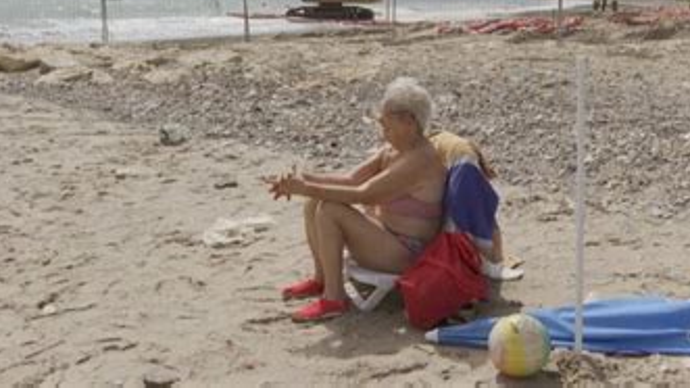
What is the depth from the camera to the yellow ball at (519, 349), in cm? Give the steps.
Edge pixels: (519, 312), (519, 377)
Physical size across the view: about 22.2 cm
Size in pixels = 377 - 312 = 65 px
Focal length: about 960 px
Depth = focal length * physical size / size in pixels = 960 * 22.2 / 65 = 327.9 cm
